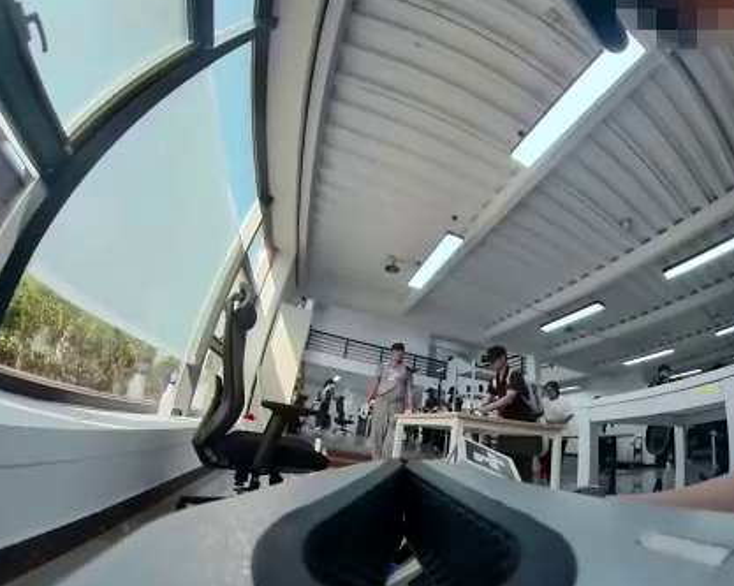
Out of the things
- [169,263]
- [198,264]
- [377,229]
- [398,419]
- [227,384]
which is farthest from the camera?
[377,229]

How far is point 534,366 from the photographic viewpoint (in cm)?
456.0

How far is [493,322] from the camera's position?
4.686 meters

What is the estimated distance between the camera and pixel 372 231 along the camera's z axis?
10.815ft

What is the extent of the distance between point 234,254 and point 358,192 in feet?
4.498

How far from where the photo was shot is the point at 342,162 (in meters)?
2.510

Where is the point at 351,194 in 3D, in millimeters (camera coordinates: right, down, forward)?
(-179, -1056, 2840)

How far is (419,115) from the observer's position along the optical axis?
1943 mm

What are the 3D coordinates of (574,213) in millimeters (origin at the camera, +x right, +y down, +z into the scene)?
(2084, -884, 2256)

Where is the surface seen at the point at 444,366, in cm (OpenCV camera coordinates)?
(141.5, 134.8, 462.5)

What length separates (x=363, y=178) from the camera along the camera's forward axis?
2622mm

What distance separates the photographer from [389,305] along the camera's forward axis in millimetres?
4789

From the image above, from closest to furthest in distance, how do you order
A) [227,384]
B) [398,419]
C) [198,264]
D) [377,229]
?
[227,384], [198,264], [398,419], [377,229]

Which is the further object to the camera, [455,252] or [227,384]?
[455,252]

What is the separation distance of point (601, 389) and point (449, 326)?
3.484 meters

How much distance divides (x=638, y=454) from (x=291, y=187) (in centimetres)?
805.9

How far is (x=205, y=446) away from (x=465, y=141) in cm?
262.7

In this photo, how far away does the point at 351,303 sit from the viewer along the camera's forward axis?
15.453 ft

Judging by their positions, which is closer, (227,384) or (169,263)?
(227,384)

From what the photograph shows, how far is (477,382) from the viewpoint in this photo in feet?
13.867

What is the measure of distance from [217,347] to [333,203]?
6.310 ft

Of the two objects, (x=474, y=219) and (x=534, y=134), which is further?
(x=474, y=219)

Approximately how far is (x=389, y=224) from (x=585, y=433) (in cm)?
283.3
